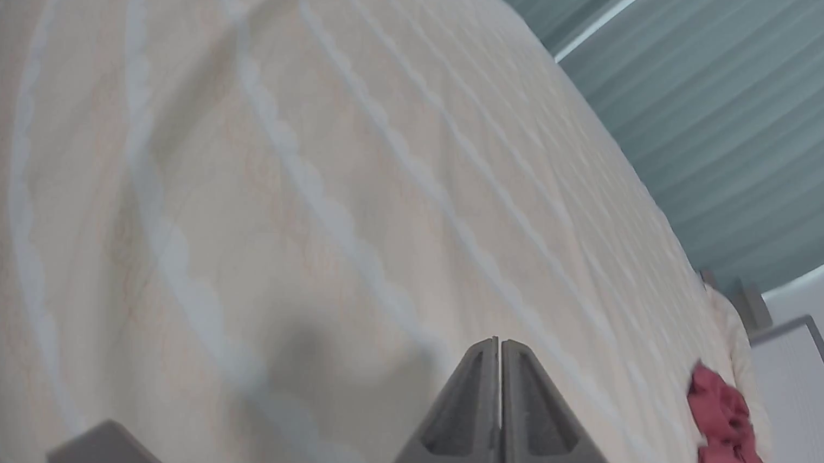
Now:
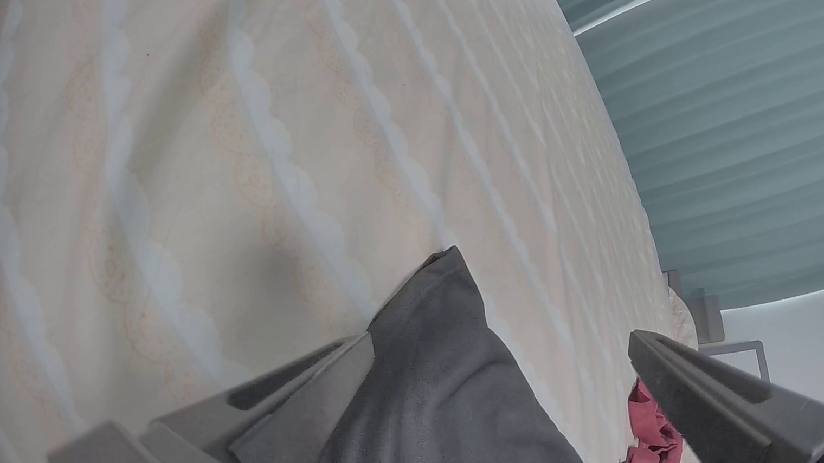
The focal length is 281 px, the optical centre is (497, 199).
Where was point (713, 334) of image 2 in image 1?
[760, 321]
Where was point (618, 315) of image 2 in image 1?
[657, 309]
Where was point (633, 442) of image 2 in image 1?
[701, 439]
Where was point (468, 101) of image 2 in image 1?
[460, 111]
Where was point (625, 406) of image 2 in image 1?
[685, 401]
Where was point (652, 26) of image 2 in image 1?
[625, 34]
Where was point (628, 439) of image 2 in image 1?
[695, 436]
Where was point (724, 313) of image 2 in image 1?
[766, 297]
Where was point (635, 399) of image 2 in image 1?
[693, 392]
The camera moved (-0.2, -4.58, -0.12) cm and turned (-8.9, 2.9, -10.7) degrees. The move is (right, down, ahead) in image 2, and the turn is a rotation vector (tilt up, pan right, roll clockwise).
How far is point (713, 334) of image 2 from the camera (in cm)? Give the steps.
Match in image 1: (760, 321)
Lens distortion: too large to triangulate
Estimated depth ≈ 125.2 cm
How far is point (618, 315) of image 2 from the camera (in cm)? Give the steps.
Match in image 1: (657, 309)
Lens distortion: too large to triangulate
Estimated depth ≈ 48.3 cm
